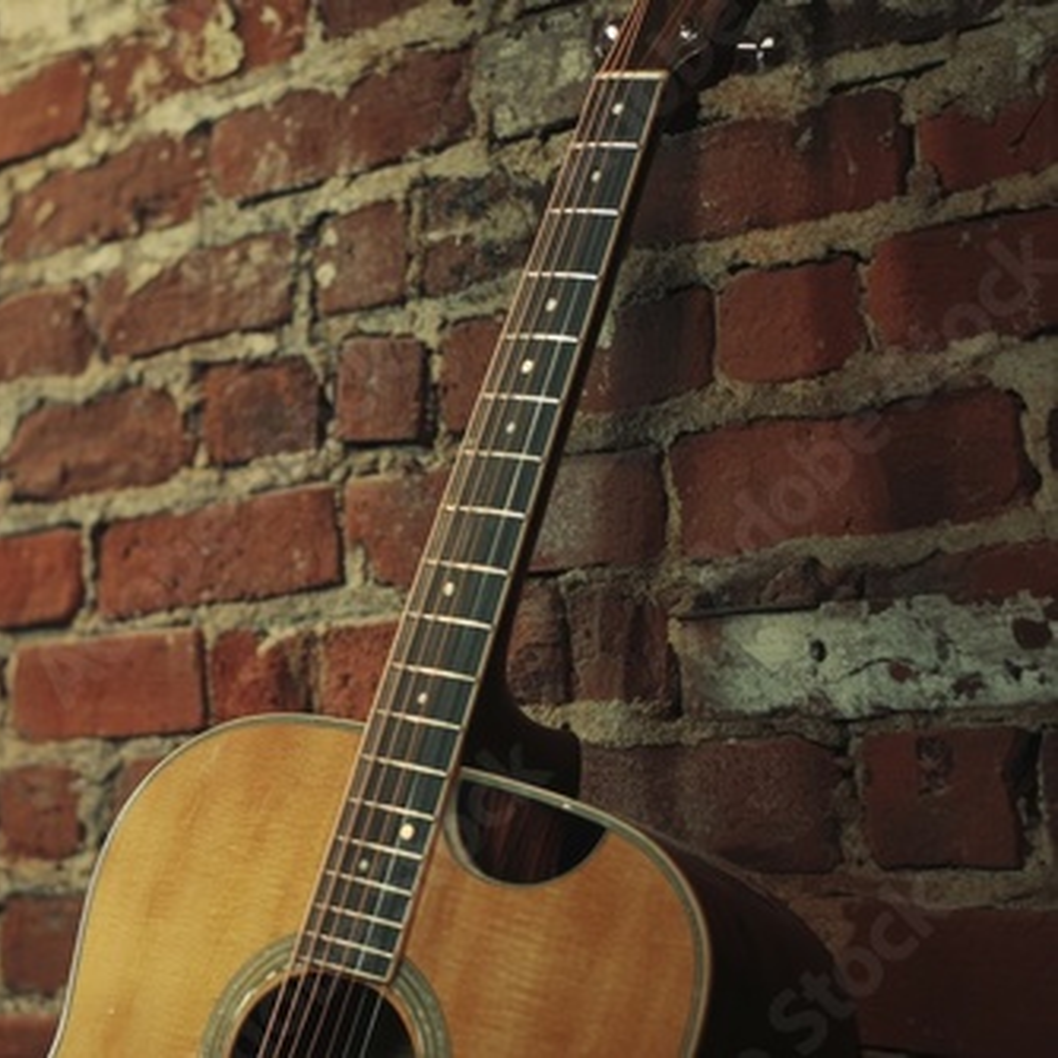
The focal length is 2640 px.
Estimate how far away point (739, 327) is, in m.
1.420
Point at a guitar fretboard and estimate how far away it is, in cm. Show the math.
Pixel: (479, 543)
Edge pixels: (340, 967), (631, 74)
Apparent span = sqrt((631 - 340)**2 + (967 - 74)**2) = 939 px
Real span ~ 46.3 cm
Distance from the camera = focal length * real span / apparent span = 2640 * 46.3 / 939 = 130.2 cm
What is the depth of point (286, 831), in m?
1.295
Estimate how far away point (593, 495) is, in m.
1.461
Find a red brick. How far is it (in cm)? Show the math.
Pixel: (850, 473)
Edge pixels: (679, 498), (1021, 448)
Apparent span = sqrt((1021 - 679)**2 + (498 - 448)**2) = 346 px
Real span ~ 18.0 cm
Distance from the camera = focal length * real span / apparent span = 2640 * 18.0 / 346 = 137.3 cm
